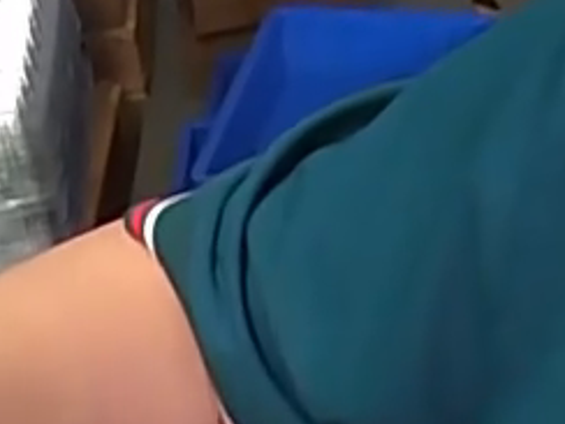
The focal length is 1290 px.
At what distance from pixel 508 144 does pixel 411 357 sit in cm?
6.0

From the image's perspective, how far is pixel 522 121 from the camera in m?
0.271

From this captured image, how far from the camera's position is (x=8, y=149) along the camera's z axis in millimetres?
531

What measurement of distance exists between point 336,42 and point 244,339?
1.261m

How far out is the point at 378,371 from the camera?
1.023ft

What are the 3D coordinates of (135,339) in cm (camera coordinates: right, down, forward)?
(-4.1, 3.5, 35.8)

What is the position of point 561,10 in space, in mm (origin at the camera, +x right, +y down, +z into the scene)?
(59, -43, 277)

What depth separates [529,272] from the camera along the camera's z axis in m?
0.267

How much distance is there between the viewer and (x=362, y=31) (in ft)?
5.277

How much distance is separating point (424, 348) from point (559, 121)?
0.066 m

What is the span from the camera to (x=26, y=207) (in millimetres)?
549

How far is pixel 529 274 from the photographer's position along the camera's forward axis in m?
0.266

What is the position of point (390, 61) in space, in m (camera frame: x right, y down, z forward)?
(0.136, -0.191, 1.644)

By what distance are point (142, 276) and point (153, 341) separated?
0.82 inches

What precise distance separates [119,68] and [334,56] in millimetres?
449

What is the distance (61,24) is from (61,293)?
266 millimetres

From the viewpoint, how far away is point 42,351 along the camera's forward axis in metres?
0.339

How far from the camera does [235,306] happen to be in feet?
1.149
